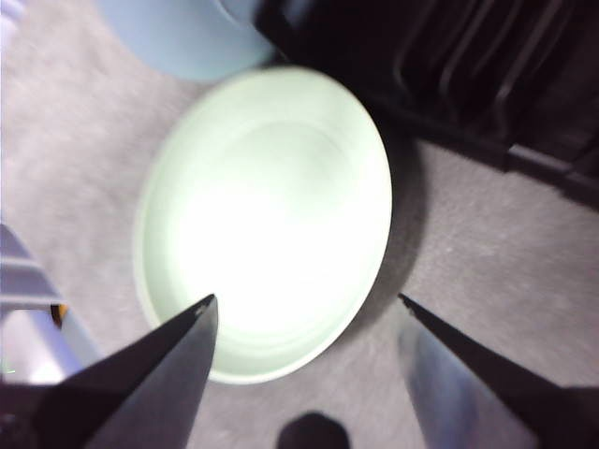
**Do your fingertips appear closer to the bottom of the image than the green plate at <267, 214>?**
Yes.

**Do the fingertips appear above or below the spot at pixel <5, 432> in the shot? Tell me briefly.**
The fingertips appear above the spot at pixel <5, 432> in the shot.

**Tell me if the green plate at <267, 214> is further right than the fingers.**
no

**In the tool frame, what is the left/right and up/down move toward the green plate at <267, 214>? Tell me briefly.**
Move the gripper 0.027 m left and 0.029 m down.

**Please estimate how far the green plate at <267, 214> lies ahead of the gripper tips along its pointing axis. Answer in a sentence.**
The forward distance from the fingertips along the approach axis to the green plate at <267, 214> is 0.163 m.

